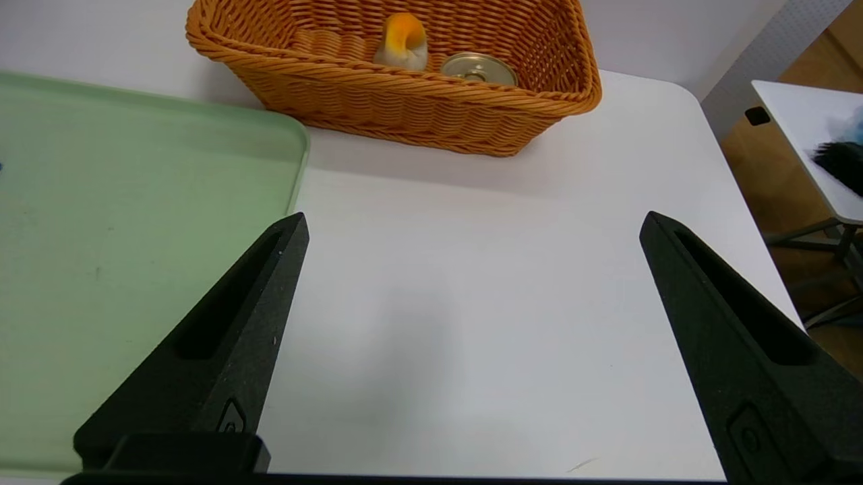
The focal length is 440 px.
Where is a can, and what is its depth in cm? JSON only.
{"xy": [472, 66], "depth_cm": 37.9}
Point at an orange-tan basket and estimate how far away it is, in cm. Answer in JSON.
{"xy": [414, 113], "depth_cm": 33.8}
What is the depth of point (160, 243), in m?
0.289
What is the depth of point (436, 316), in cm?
29.3
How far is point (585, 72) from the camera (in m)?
0.333
